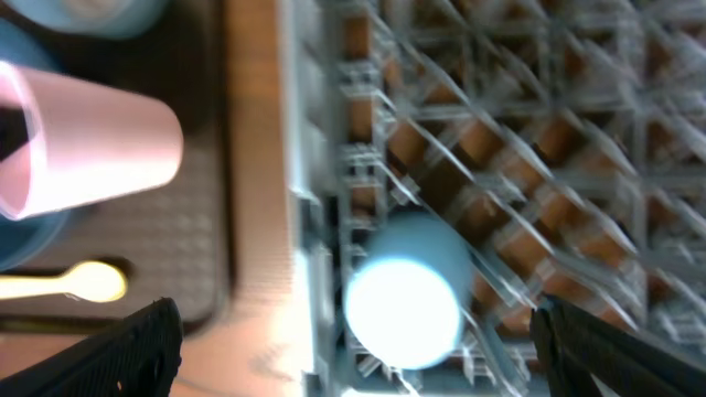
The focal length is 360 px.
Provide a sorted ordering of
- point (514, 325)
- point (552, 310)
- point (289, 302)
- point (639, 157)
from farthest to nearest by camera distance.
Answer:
point (289, 302) > point (514, 325) > point (639, 157) > point (552, 310)

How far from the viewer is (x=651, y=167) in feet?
0.771

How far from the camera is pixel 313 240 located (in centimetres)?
19.8

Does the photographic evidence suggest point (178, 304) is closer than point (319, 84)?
No

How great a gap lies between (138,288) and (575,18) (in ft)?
1.307

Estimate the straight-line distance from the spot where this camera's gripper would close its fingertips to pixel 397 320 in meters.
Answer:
0.089

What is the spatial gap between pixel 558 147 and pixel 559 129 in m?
0.012

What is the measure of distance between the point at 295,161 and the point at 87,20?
24.0cm

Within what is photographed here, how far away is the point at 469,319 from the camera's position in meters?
0.266

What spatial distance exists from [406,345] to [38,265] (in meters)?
0.346

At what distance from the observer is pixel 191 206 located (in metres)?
0.300

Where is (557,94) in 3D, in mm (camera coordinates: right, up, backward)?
(142, 70, -243)

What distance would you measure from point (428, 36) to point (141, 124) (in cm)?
19.7

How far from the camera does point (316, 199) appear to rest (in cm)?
19.8

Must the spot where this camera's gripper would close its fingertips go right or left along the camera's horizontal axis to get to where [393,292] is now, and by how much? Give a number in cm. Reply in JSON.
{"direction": "right", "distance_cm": 2.2}

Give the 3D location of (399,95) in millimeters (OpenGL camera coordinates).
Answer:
(36, 73, -259)

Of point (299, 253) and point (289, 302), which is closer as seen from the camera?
point (299, 253)

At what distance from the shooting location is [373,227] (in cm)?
26.9

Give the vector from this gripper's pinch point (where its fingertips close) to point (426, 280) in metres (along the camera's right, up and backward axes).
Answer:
(0.037, -0.006, -0.080)

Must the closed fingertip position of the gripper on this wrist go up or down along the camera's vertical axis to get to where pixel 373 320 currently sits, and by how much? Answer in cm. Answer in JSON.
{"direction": "down", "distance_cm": 2.7}

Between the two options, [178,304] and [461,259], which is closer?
[461,259]

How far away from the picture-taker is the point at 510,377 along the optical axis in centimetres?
25.2

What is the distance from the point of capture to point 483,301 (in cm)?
26.8

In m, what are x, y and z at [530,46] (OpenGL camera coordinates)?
(0.124, 0.103, -0.244)

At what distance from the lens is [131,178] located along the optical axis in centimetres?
20.6

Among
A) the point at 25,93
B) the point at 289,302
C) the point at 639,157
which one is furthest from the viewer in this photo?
the point at 289,302

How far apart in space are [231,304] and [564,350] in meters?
0.271
